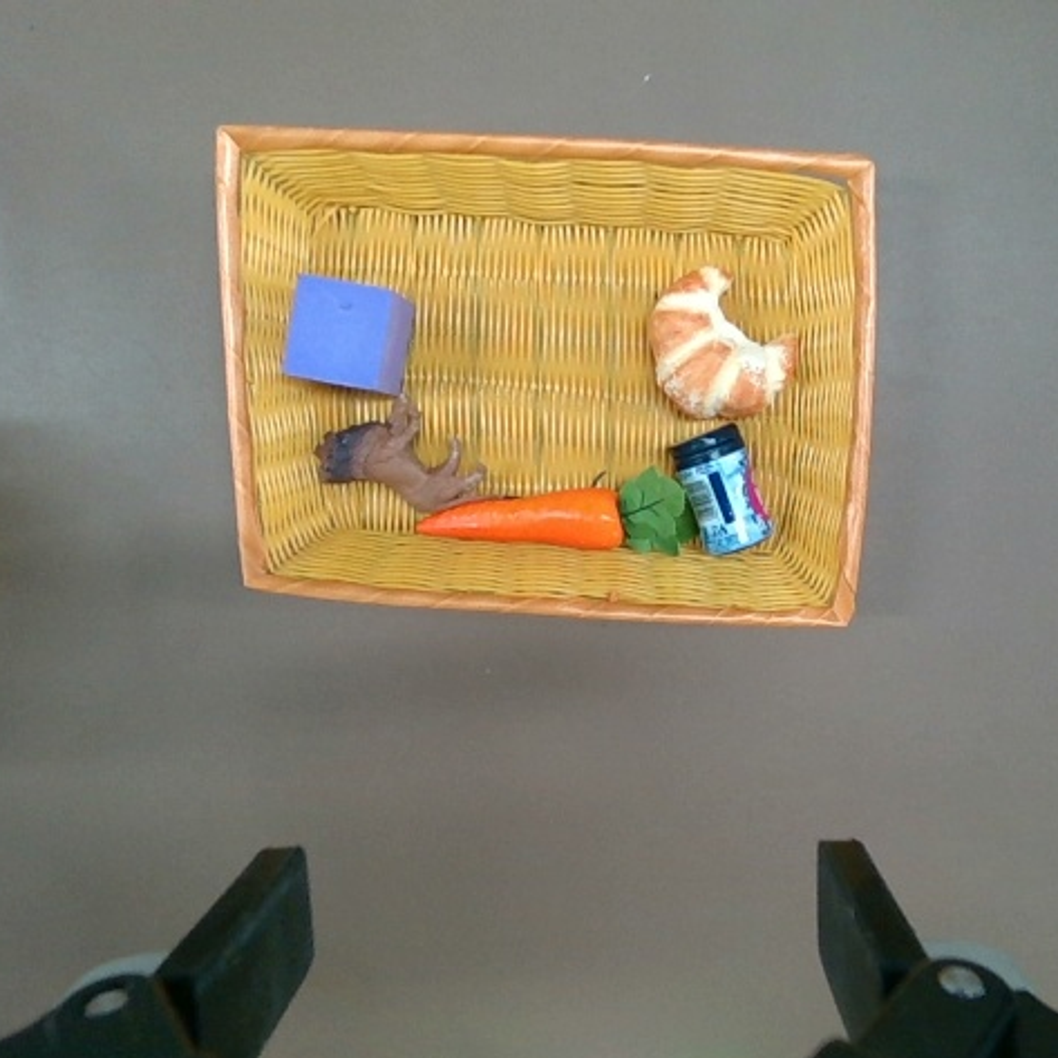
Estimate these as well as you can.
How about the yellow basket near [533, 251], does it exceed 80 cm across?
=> no
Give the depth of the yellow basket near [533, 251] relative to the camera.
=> The yellow basket near [533, 251] sits about 57.7 cm away.
